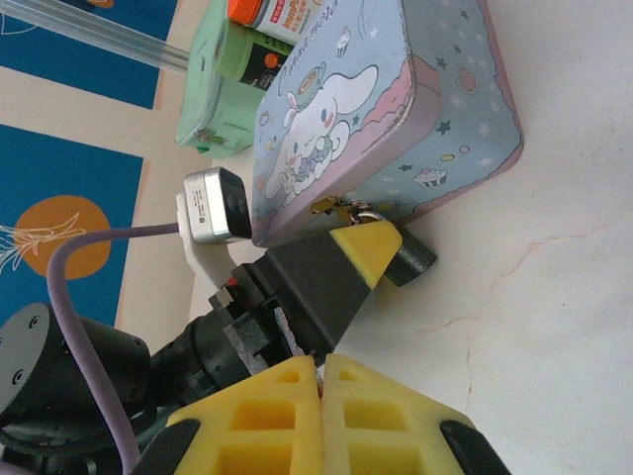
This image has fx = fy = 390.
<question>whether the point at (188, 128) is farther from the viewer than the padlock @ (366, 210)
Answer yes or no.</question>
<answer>Yes</answer>
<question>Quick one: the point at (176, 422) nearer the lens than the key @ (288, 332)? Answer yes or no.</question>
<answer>Yes</answer>
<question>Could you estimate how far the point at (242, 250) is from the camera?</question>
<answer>Roughly 53.9 centimetres from the viewpoint.</answer>
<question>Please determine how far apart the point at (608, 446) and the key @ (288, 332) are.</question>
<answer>About 13.2 centimetres, straight-line.</answer>
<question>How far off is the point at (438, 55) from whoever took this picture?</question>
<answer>Close to 16.8 centimetres.</answer>
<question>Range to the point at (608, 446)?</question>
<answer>Close to 13.7 centimetres.</answer>
